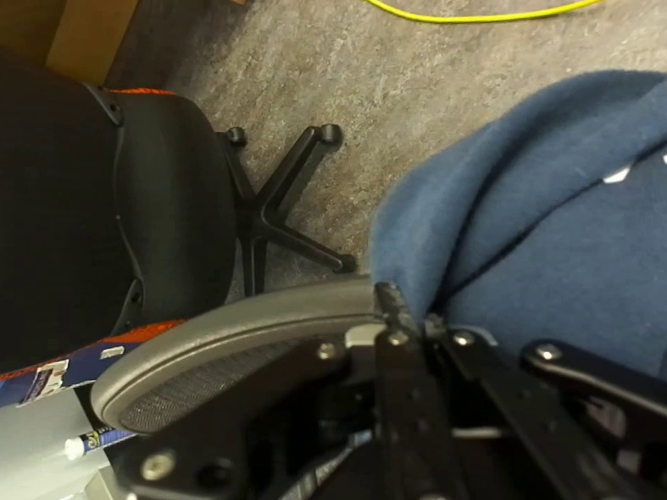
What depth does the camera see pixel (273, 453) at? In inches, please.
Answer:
4.1in
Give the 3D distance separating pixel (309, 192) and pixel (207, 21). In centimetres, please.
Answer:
62.0cm
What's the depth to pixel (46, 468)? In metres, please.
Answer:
1.519m
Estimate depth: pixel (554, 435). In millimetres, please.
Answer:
88mm
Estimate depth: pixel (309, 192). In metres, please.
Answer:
1.265m
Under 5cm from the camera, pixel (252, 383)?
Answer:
no
